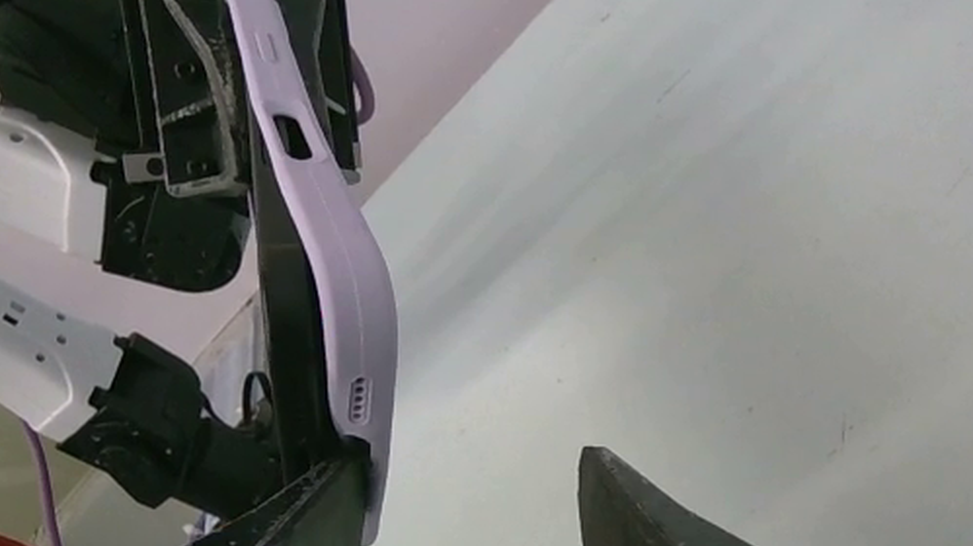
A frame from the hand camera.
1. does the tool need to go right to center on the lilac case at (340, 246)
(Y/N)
N
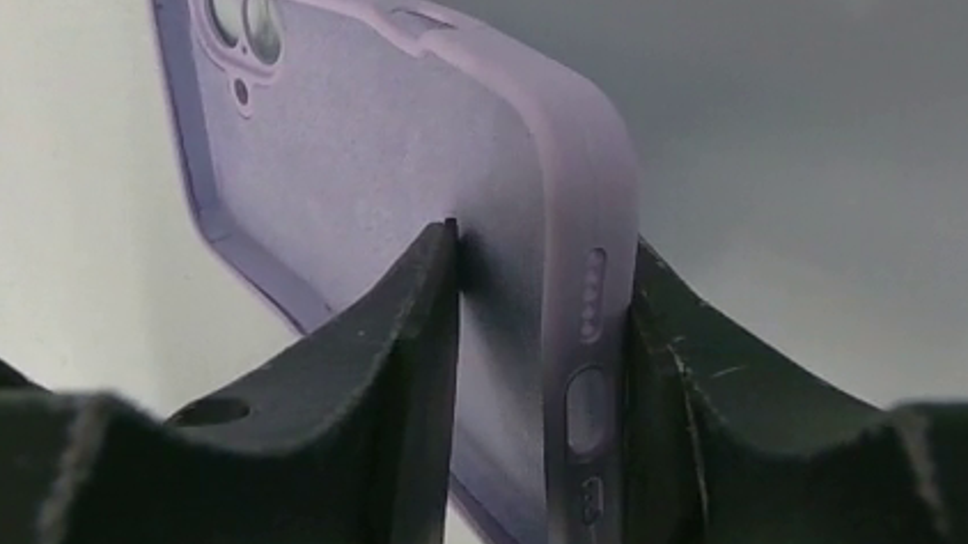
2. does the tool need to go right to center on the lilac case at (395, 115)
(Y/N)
N
